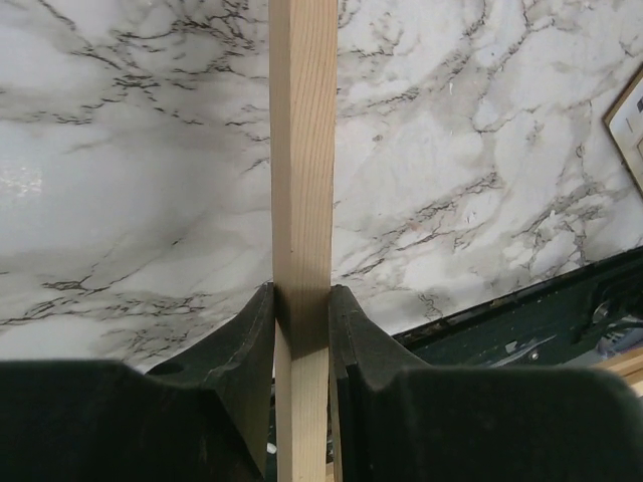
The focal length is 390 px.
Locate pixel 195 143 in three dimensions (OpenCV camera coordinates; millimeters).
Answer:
(-55, -44, 167)

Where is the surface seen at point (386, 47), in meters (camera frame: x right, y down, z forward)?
(0.030, -0.095, 0.187)

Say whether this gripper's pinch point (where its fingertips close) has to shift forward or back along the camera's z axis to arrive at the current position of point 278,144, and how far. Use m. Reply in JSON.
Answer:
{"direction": "back", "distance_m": 0.029}

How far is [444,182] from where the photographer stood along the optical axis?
24.5 centimetres

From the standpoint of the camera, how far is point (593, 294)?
0.422 metres

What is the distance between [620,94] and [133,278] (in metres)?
0.345

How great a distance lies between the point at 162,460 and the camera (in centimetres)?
4.4

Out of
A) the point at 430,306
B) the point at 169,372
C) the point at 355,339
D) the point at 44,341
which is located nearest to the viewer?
the point at 169,372

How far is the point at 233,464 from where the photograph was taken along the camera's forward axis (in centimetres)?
6.9

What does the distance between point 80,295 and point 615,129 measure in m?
0.366

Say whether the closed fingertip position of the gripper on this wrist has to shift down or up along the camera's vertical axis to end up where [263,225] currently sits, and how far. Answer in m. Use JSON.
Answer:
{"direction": "up", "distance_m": 0.029}

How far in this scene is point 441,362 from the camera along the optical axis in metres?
0.347

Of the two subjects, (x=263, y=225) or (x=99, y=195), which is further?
(x=263, y=225)

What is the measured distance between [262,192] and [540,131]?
0.197 m

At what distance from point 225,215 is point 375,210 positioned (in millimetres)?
88

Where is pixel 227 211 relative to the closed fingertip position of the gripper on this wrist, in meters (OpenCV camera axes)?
(-0.040, -0.035, 0.039)

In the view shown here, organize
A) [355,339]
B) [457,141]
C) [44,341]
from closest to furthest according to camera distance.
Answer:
1. [355,339]
2. [44,341]
3. [457,141]

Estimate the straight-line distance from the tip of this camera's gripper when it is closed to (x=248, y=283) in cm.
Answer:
7.3

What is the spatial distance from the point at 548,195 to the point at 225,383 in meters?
0.311

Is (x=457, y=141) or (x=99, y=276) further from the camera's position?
(x=457, y=141)

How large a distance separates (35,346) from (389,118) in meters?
0.202

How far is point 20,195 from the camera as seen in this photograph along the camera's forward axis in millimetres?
147

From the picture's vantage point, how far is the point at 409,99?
0.206 meters

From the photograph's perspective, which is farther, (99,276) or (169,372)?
(99,276)

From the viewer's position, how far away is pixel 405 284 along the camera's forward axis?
27.4 centimetres

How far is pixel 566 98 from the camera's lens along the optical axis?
0.856ft

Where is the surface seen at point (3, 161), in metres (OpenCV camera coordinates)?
(-0.116, -0.031, 0.140)
